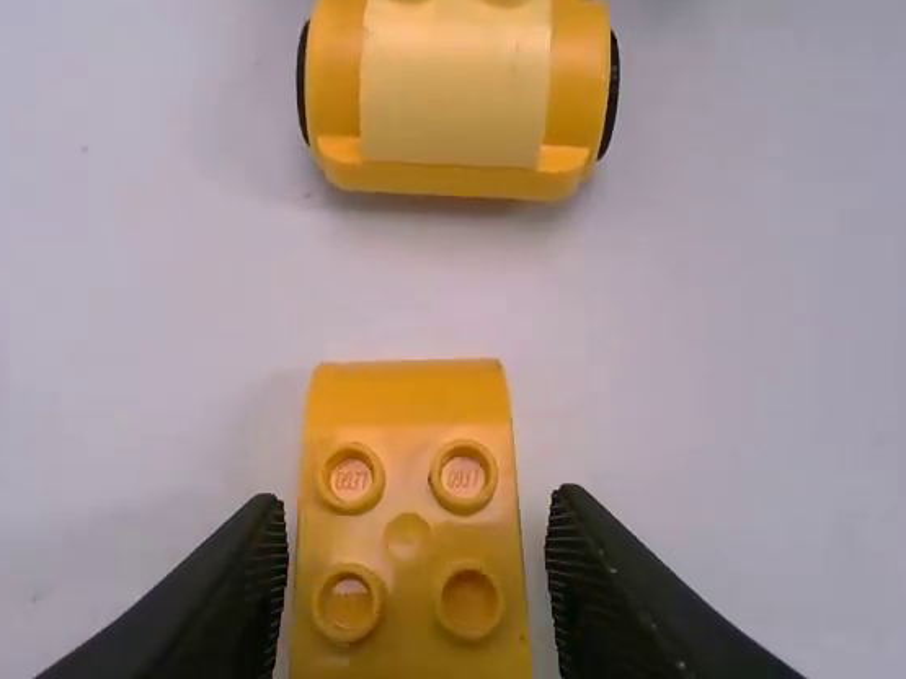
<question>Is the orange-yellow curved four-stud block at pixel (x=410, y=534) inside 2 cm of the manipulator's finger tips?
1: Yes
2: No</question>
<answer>1</answer>
